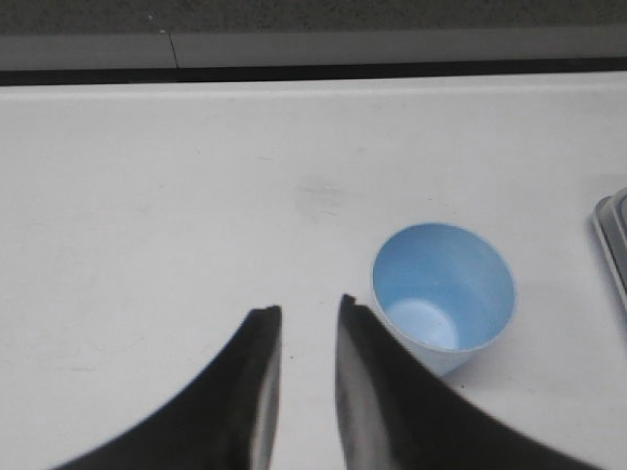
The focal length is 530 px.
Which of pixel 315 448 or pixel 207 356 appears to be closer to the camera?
pixel 315 448

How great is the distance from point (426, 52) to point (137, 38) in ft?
0.825

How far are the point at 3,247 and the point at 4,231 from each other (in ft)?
0.047

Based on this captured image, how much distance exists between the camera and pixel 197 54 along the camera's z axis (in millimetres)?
464

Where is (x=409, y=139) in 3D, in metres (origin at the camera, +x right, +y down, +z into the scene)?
(0.080, -0.079, 0.441)

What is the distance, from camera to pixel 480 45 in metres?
0.468

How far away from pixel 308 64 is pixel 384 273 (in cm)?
24.1

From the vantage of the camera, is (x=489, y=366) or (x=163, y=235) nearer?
(x=489, y=366)

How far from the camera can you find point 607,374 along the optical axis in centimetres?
33.7

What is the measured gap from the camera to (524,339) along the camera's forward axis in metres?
0.349

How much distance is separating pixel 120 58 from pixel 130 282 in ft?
0.708

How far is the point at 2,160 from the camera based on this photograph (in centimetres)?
42.6

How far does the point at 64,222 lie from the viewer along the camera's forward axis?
39.5 cm

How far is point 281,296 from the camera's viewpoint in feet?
1.194

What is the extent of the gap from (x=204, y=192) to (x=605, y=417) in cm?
30.7

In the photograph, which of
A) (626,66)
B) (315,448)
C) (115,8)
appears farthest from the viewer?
(626,66)

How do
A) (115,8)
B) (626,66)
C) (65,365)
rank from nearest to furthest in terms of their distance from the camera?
(65,365), (115,8), (626,66)

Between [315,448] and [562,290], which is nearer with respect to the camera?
[315,448]

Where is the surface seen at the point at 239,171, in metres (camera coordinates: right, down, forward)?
(-0.059, -0.051, 0.423)

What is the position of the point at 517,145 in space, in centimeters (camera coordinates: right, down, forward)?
(16.8, -7.4, 43.9)

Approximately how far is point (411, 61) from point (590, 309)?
25.8 centimetres

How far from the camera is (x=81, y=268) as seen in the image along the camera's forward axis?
375 mm

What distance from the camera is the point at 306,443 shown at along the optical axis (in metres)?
0.315
